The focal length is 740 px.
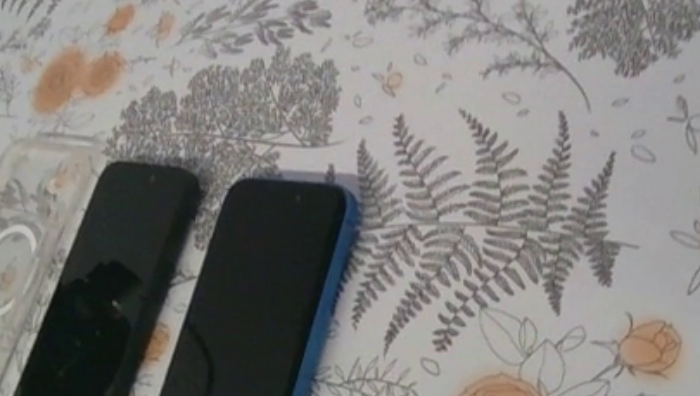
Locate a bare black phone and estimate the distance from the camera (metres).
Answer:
[104,310], 0.357 metres

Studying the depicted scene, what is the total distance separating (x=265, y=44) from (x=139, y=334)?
0.515 feet

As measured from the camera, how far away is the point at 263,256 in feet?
1.034

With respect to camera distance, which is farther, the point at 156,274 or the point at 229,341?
the point at 156,274

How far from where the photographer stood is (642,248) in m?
0.243

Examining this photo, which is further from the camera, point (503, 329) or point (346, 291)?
point (346, 291)

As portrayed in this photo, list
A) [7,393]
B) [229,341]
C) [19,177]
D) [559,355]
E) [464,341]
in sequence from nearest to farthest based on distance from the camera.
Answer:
[559,355] < [464,341] < [229,341] < [7,393] < [19,177]

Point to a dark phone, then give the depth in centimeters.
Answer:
(241, 355), 30.2 centimeters

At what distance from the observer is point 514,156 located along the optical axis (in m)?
0.283

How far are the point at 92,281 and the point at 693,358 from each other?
0.905 feet

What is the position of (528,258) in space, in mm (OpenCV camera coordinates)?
(64, 22, 263)

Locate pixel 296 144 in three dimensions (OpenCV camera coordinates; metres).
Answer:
(-0.024, -0.024, 0.347)

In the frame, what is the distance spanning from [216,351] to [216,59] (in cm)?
16.7

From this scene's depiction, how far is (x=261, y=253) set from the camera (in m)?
0.317

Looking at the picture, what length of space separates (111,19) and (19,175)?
4.35 inches

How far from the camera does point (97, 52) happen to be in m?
0.465

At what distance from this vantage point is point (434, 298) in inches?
10.89

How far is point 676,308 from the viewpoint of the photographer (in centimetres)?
22.9

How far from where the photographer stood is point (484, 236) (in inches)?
10.86
